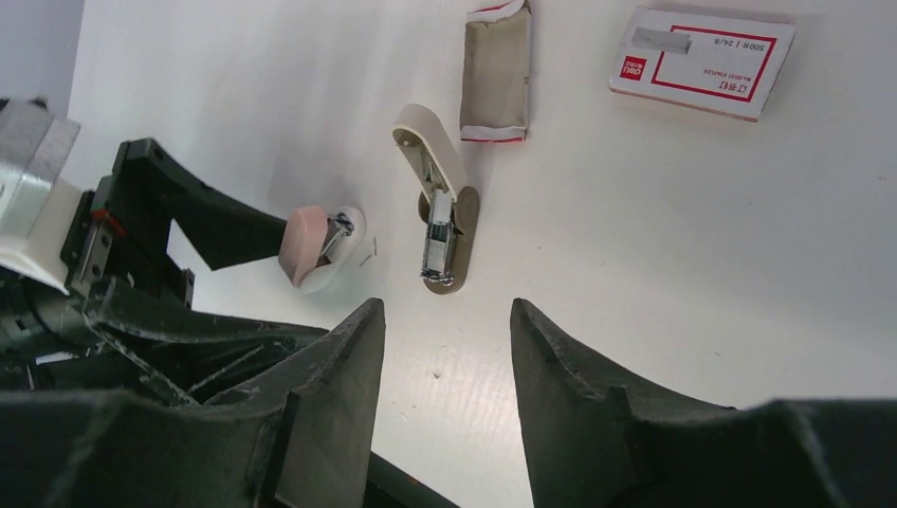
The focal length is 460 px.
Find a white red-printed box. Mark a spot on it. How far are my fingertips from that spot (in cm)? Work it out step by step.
Where the fingertips would meet: at (446, 306), depth ≈ 14.9 cm
White red-printed box: at (699, 62), depth ≈ 20.1 cm
Forward = object depth - fingertip depth = 20.1 - 14.9 = 5.2 cm
Right of the fingertips ≈ 11.2 cm
Down from the fingertips ≈ -10.3 cm
Total distance = sqrt(forward^2 + right^2 + down^2) = sqrt(5.2^2 + 11.2^2 + (-10.3)^2) = 16.1 cm
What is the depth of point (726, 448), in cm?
3.9
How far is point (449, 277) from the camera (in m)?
0.27
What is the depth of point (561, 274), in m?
0.24
